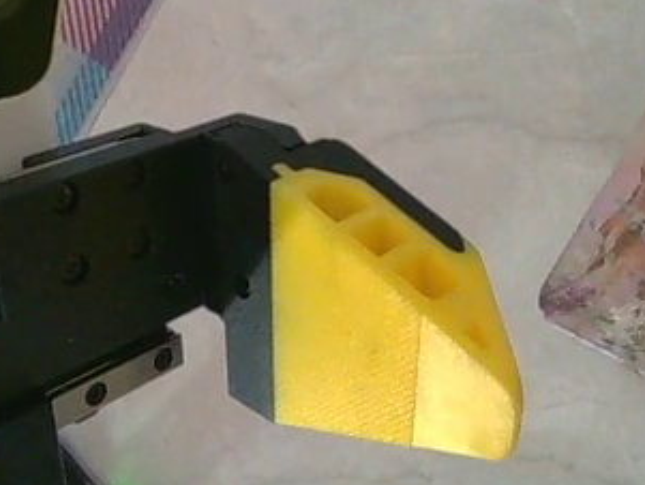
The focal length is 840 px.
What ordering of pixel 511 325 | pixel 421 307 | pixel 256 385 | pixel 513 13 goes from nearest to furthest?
pixel 421 307 < pixel 256 385 < pixel 511 325 < pixel 513 13

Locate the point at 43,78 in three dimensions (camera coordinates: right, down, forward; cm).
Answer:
(-4.9, -2.9, 14.4)

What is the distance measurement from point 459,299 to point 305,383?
0.04m

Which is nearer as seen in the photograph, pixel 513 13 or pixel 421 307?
pixel 421 307

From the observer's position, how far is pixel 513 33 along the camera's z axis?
541 mm

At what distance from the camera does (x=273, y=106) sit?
625 millimetres

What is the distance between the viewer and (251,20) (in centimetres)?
66.3

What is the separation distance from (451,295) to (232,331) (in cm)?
5.7

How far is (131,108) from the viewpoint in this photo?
708mm

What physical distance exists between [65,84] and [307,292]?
67.2 cm

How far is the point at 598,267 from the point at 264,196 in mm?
252

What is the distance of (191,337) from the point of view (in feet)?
1.98

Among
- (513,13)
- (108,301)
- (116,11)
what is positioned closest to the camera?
(108,301)

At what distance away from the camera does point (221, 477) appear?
555 mm

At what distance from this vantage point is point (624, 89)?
49.4 cm

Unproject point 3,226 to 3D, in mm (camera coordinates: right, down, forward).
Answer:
(-58, -3, 146)

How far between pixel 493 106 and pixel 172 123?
0.27 metres

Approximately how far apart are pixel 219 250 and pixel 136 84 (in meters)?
0.56

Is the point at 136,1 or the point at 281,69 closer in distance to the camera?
the point at 281,69

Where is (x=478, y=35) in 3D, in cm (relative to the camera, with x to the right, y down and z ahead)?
(9.7, -13.1, 55.3)

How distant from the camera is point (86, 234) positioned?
0.16 metres

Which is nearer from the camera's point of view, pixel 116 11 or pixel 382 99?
pixel 382 99

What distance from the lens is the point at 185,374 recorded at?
59.5 centimetres
